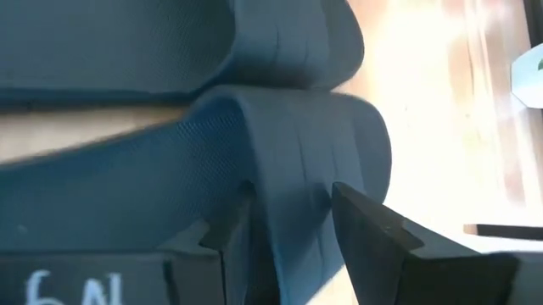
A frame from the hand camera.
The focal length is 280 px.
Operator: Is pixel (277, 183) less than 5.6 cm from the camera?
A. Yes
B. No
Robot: B
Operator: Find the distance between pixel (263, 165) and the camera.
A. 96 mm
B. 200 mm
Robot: A
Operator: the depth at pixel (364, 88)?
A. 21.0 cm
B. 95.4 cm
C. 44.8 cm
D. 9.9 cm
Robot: A
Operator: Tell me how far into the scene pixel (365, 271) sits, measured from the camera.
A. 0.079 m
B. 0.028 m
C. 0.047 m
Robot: A
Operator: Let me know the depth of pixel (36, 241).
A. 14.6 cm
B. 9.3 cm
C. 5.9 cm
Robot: B
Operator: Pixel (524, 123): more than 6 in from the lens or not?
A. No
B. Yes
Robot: B
